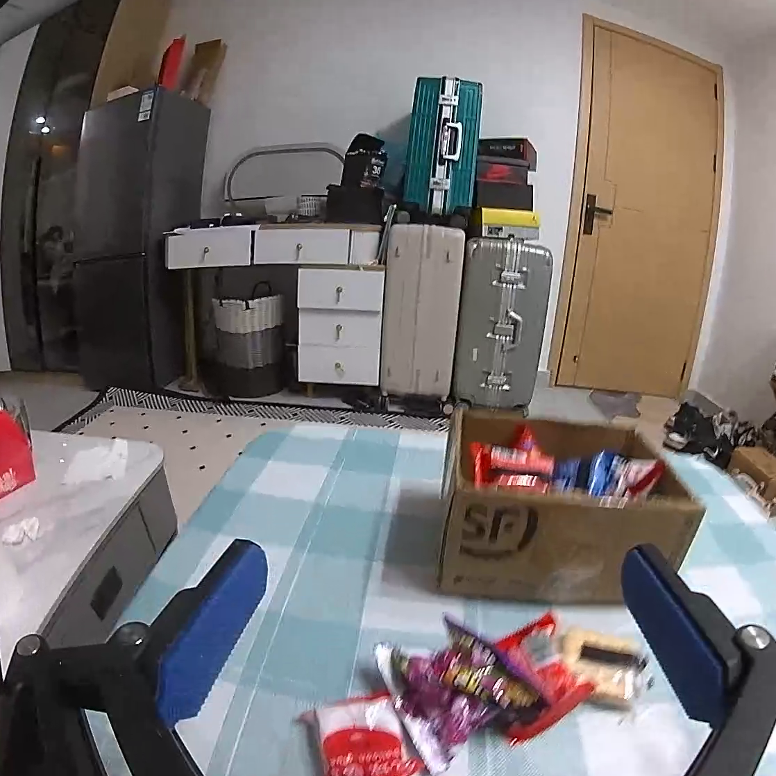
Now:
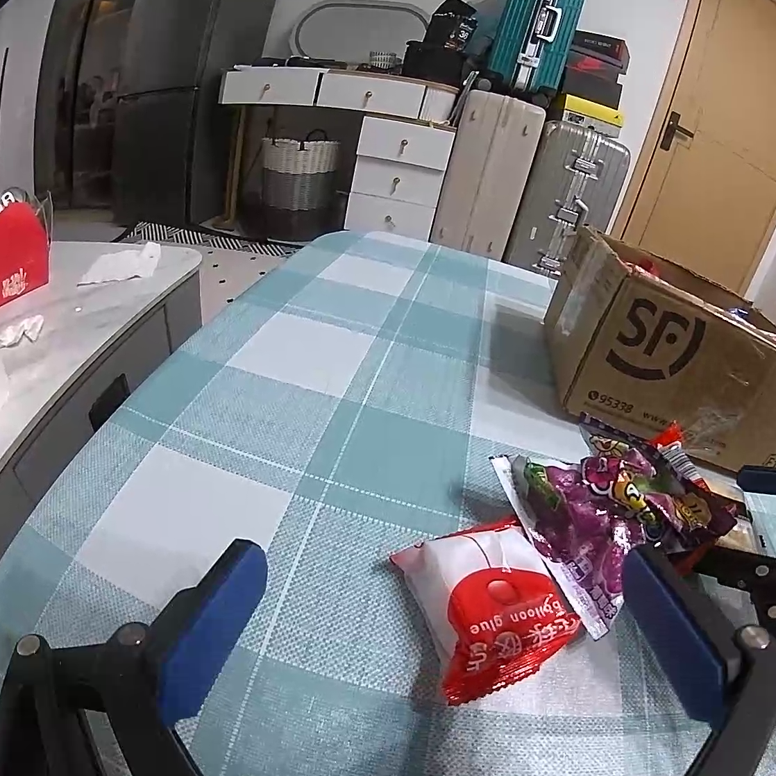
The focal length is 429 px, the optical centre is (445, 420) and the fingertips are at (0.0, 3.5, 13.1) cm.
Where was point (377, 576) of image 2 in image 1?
[294, 727]
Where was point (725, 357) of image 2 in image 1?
[565, 528]
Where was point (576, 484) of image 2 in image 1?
[427, 672]
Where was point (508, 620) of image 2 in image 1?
[356, 758]
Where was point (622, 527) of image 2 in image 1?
[464, 699]
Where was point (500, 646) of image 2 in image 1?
[347, 772]
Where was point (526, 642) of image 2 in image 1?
[367, 773]
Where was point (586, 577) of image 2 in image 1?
[437, 730]
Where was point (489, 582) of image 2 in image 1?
[350, 735]
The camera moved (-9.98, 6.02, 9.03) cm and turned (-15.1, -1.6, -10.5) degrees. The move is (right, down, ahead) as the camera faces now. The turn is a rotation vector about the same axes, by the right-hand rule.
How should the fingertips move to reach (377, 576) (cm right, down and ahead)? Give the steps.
Same point in image 1: (294, 727)
Lens distortion: too large to triangulate
Depth ~ 18.2 cm
Right of the camera ~ -3.0 cm
Down from the camera ~ 7.0 cm
From the fingertips = (right, down, depth) - fingertips = (-3.0, 7.0, 18.2) - (0.0, 3.5, 13.1) = (-3.0, 3.5, 5.1) cm
Would the fingertips close on that exact spot? no
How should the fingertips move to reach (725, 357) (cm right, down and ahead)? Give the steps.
Same point in image 1: (565, 528)
Lens distortion: too large to triangulate
Depth ~ 24.9 cm
Right of the camera ~ 19.5 cm
Down from the camera ~ -4.4 cm
From the fingertips = (right, down, depth) - fingertips = (19.5, -4.4, 24.9) - (0.0, 3.5, 13.1) = (19.5, -7.9, 11.8) cm
Would the fingertips close on that exact spot? no
